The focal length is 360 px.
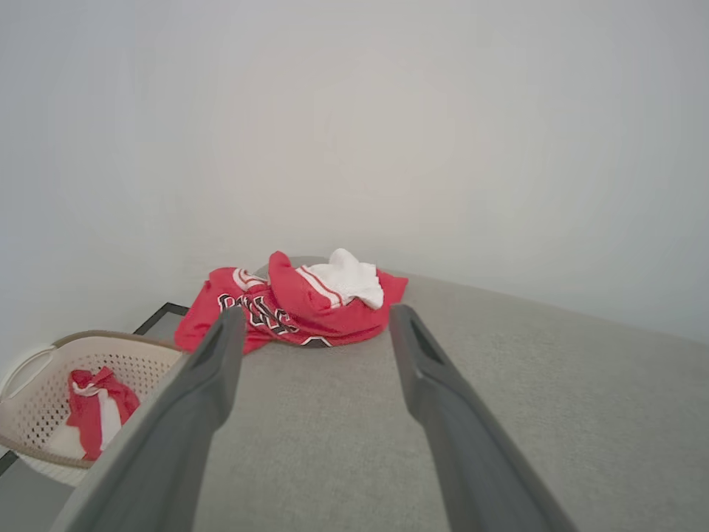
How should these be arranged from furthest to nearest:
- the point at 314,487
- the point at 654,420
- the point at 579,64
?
the point at 579,64 > the point at 654,420 > the point at 314,487

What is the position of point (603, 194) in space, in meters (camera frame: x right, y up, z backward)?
(0.383, 0.110, -0.579)

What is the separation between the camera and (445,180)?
602 millimetres

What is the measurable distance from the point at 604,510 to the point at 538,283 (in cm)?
43.7

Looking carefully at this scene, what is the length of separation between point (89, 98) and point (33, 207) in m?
0.21

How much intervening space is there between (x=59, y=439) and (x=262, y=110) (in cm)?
67.2

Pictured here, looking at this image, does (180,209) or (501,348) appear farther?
(180,209)

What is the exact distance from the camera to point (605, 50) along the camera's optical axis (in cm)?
48.1

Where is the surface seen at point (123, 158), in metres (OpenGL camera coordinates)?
(-0.455, 0.213, -0.669)

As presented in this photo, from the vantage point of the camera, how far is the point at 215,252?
2.520 feet

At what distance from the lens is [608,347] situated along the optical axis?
1.458ft

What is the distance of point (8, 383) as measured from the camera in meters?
0.52

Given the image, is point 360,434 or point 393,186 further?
point 393,186

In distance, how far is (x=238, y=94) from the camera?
23.22 inches

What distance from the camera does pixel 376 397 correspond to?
34.8 cm

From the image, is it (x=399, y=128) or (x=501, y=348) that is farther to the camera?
(x=399, y=128)

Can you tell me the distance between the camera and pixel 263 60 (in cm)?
55.5

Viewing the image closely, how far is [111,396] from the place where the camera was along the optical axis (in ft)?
2.08

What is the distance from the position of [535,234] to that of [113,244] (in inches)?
31.39

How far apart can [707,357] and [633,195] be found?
25.0 centimetres

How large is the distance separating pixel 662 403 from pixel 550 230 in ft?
1.02

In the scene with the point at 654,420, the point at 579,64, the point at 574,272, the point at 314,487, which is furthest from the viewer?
the point at 574,272

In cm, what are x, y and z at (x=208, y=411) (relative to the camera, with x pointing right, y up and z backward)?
(-3.0, -3.0, -7.4)
